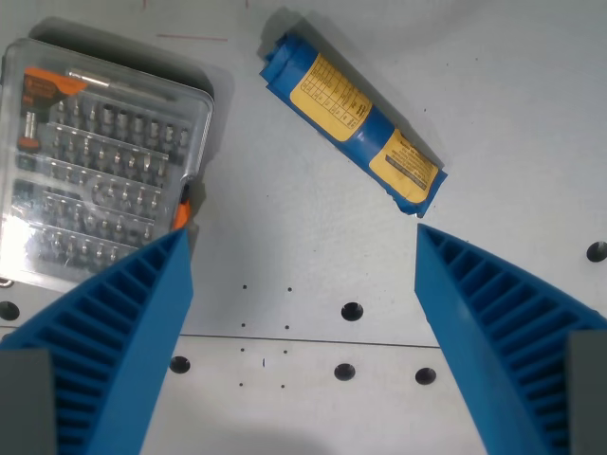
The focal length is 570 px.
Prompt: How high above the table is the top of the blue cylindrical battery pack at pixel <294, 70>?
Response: Its top is 0.029 meters up.

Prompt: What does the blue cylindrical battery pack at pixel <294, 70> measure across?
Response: I'd put it at 0.036 meters.

